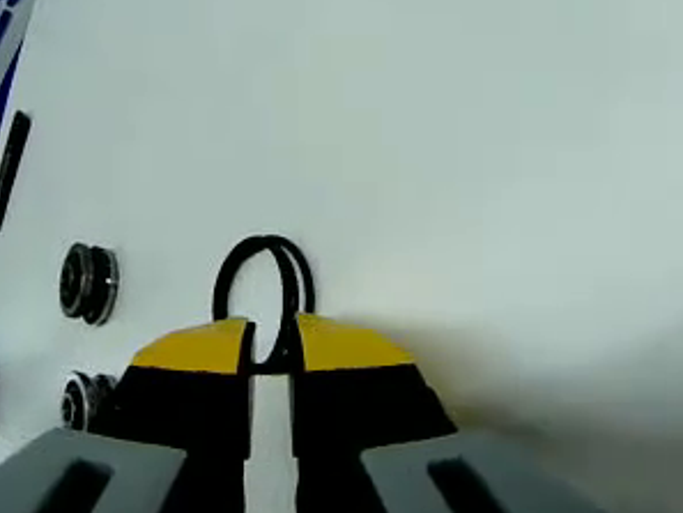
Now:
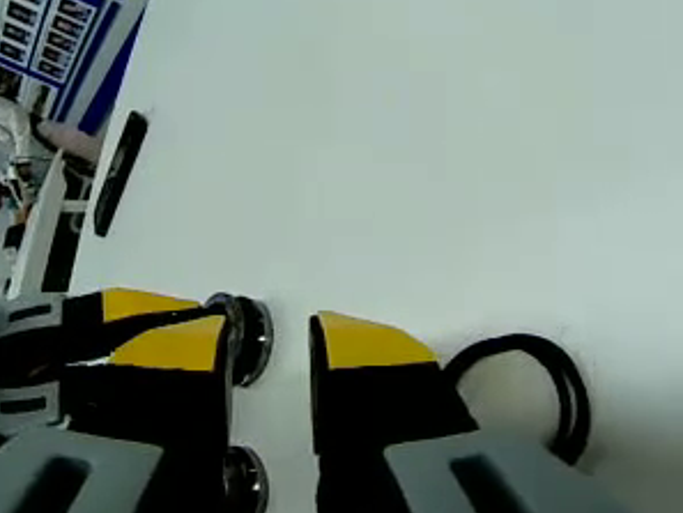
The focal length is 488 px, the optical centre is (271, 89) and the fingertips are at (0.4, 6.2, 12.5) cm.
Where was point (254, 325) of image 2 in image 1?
[102, 269]
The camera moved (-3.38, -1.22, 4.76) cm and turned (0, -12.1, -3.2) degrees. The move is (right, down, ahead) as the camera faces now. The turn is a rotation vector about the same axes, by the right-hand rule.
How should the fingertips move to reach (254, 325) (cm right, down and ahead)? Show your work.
Same point in image 1: (102, 269)
Lens distortion: large, but it mostly cancels out here
Corrected for the turn = (102, 269) rotated by (0, 12.1, 3.2) degrees = (202, 254)
Parallax in y = 254 - 325 = -71 px
Pixels from centre = 254 - 89 = 165 px
Depth = (focal length * move down - pixels from centre * move ahead) / parallax = (488 * (-1.22) - 165 * 4.76) / (-71) = (-595.36 - 785.4) / (-71) = -1380.76 / (-71) = 19.4 cm
Right of the camera ≈ -0.8 cm
Down from the camera ≈ 10.2 cm
Offset = (right, down, depth) - fingertips = (-0.8, 10.2, 19.4) - (0.4, 6.2, 12.5) = (-1.2, 4.0, 6.9) cm
Between the fingers? no
